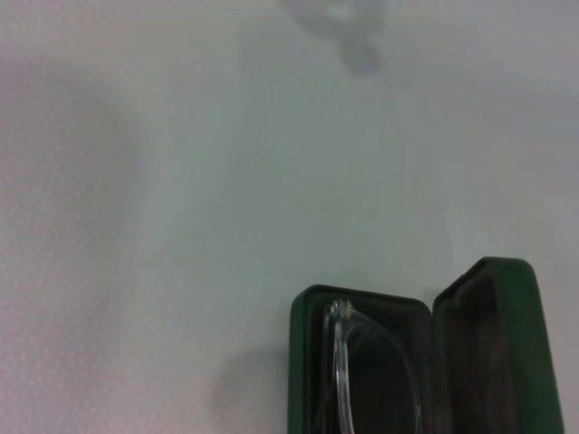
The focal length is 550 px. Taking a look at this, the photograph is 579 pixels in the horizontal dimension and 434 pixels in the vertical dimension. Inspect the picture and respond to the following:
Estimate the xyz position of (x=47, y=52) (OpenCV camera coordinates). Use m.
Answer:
(-0.113, -0.075, 0.252)

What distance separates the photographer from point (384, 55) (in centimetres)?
34.1

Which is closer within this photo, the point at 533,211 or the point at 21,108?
the point at 21,108

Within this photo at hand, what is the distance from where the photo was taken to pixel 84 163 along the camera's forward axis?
237 millimetres

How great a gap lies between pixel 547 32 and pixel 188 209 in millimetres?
329

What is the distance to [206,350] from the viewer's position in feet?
0.740

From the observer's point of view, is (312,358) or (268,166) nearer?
(312,358)

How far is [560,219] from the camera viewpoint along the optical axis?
338mm

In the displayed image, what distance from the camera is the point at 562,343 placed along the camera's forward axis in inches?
11.66

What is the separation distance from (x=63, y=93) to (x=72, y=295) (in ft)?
0.306

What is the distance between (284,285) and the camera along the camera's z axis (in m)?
0.250

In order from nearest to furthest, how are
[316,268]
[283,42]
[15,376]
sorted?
1. [15,376]
2. [316,268]
3. [283,42]

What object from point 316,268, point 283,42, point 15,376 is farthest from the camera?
point 283,42

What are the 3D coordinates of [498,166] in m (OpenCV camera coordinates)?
(0.124, -0.031, 0.338)

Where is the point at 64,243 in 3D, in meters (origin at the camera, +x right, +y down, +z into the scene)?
(-0.092, 0.010, 0.220)

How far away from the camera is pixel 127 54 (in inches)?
10.59

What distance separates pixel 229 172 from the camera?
26.4cm

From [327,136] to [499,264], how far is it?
0.432ft

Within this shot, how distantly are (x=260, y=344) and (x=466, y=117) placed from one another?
203 mm

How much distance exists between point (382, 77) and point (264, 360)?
0.618 feet

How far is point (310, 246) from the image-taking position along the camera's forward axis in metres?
0.264

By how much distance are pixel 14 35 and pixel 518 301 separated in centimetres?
23.9

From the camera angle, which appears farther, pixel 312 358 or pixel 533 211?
pixel 533 211
